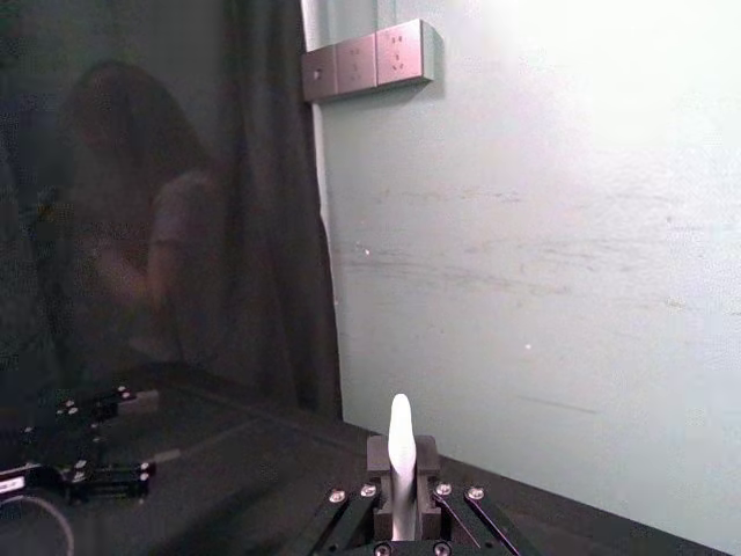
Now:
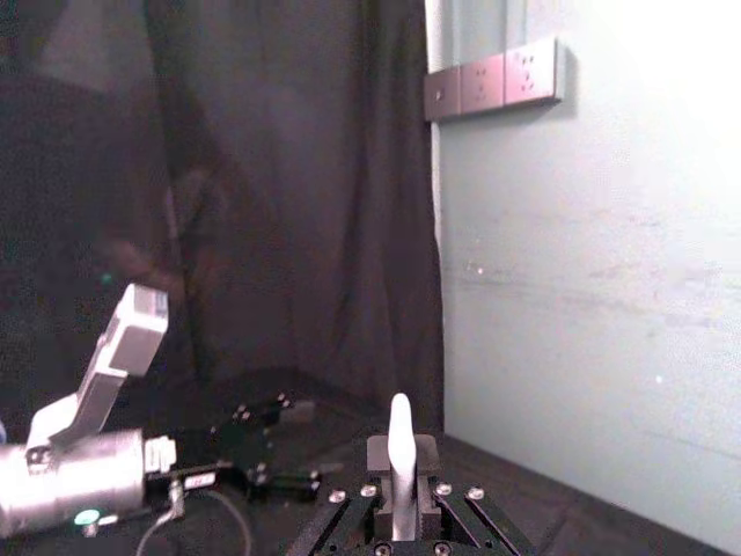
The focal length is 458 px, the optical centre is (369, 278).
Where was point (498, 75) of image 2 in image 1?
[370, 55]
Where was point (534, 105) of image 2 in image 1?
[406, 86]
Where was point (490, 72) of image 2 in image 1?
[363, 51]
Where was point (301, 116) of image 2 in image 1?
[168, 94]
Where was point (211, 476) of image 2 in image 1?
[19, 480]
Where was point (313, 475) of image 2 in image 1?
[143, 466]
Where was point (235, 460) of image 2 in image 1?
[49, 459]
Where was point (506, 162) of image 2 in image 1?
[385, 143]
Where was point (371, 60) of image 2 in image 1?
[244, 37]
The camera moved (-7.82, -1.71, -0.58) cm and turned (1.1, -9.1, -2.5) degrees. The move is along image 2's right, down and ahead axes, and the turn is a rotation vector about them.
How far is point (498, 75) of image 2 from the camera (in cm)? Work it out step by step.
Match in image 1: (370, 55)
Lens distortion: small
Without the rotation = (370, 55) rotated by (-1.1, 9.1, 2.5) degrees = (453, 64)
Shift in x = 453 − 498 = -45 px
Pixels from centre = 453 − 369 = 84 px
Depth = (focal length × move right − pixels from centre × move ahead) / shift = (458 × (-7.82) − 84 × (-0.58)) / (-45) = (-3581.56 − (-48.72)) / (-45) = -3532.84 / (-45) = 78.5 cm
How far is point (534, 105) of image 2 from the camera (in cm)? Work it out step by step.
Match in image 1: (406, 86)
Lens distortion: small
Without the rotation = (406, 86) rotated by (-1.1, 9.1, 2.5) degrees = (489, 95)
Shift in x = 489 − 534 = -45 px
Pixels from centre = 489 − 369 = 120 px
Depth = (focal length × move right − pixels from centre × move ahead) / shift = (458 × (-7.82) − 120 × (-0.58)) / (-45) = (-3581.56 − (-69.6)) / (-45) = -3511.96 / (-45) = 78.0 cm
